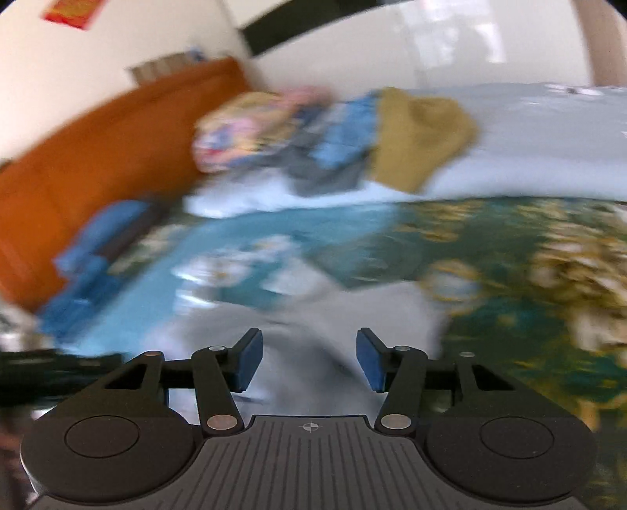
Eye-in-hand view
| the spot at (444,374)/the spot at (282,199) farther from lens | spot at (282,199) |
| the spot at (214,359) depth value (cm) | 8.5 |
| depth order the spot at (219,99) vs the spot at (60,252) - farther | spot at (219,99) |
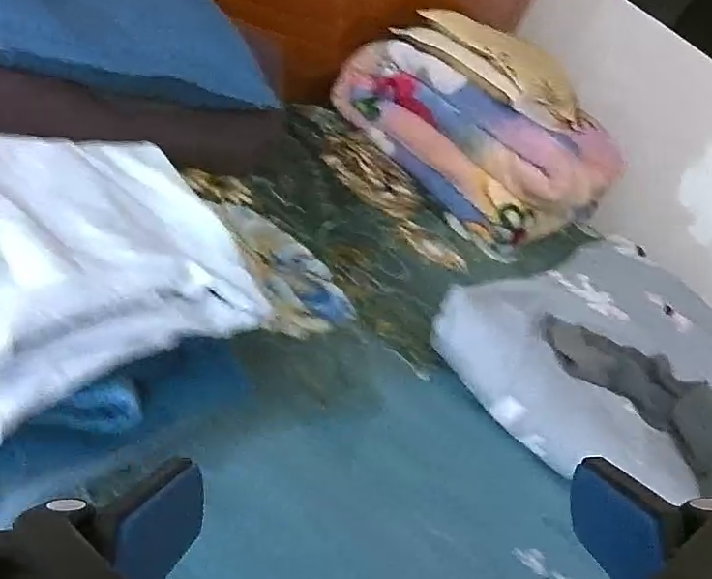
| the spot at (470,350)/the spot at (366,30) farther from lens | spot at (366,30) |
| the spot at (557,539) depth value (cm) | 64.5 |
| depth order the spot at (607,415) vs the spot at (376,83) - farther | spot at (376,83) |
